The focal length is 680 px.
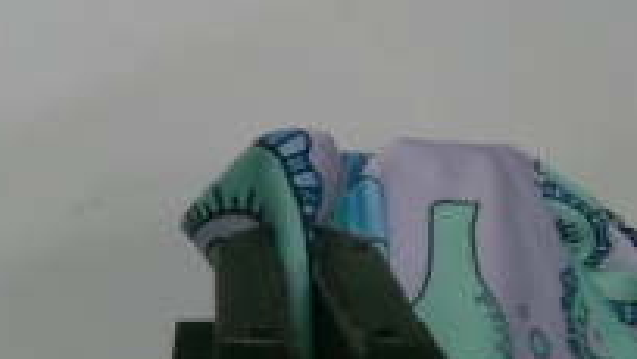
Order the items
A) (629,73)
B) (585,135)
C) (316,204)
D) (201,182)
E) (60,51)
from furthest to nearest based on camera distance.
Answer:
(629,73)
(585,135)
(60,51)
(201,182)
(316,204)

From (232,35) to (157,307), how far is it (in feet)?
0.418

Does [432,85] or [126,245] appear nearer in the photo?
[126,245]

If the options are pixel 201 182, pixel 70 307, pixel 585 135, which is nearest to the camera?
pixel 70 307

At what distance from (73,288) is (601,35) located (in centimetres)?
25.4

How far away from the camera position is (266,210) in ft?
0.370

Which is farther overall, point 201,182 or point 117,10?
point 117,10

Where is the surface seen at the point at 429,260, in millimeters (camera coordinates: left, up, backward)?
(-21, -16, -138)

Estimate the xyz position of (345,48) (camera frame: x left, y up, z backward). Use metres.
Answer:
(-0.010, 0.053, -0.291)

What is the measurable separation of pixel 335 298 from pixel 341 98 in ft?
0.621

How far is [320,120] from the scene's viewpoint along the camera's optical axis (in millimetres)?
263

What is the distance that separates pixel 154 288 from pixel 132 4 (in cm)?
13.5

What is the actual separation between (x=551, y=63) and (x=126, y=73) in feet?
0.584

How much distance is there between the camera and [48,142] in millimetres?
232

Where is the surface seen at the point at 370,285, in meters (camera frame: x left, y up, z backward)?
(-0.007, -0.014, -0.091)

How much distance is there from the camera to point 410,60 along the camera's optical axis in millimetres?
293

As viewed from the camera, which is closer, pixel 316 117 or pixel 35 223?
pixel 35 223

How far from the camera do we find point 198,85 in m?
0.262

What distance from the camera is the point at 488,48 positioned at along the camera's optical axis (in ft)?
1.007

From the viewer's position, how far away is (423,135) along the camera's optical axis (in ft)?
0.880

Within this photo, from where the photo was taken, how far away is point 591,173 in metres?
0.274

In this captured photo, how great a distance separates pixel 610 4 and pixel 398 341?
0.307m

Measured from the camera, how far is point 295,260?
0.332 ft
